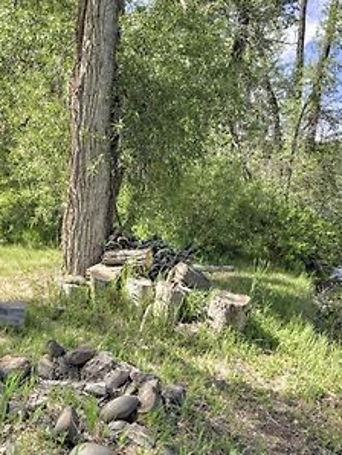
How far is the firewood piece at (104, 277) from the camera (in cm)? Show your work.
Opposite edges: (86, 273), (121, 273)
True size ≈ 34.6 cm
Size in pixels = 121 − 86 = 35 px
Focal length ≈ 510 px
Distance = focal length × true size ÷ size in pixels = 510 × 34.6 ÷ 35 = 504.2 cm
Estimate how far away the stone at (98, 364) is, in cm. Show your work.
Opposite edges: (83, 379), (111, 354)
True size ≈ 25.0 cm
Size in pixels = √((111 − 83)² + (379 − 354)²) = 38 px
Distance = focal length × true size ÷ size in pixels = 510 × 25.0 ÷ 38 = 335.5 cm
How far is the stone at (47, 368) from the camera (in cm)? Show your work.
Opposite edges: (45, 356), (45, 379)
True size ≈ 14.8 cm
Size in pixels = 379 − 356 = 23 px
Distance = focal length × true size ÷ size in pixels = 510 × 14.8 ÷ 23 = 328.2 cm
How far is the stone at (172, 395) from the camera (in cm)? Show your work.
Opposite edges: (162, 395), (185, 395)
True size ≈ 14.4 cm
Size in pixels = 185 − 162 = 23 px
Distance = focal length × true size ÷ size in pixels = 510 × 14.4 ÷ 23 = 319.3 cm
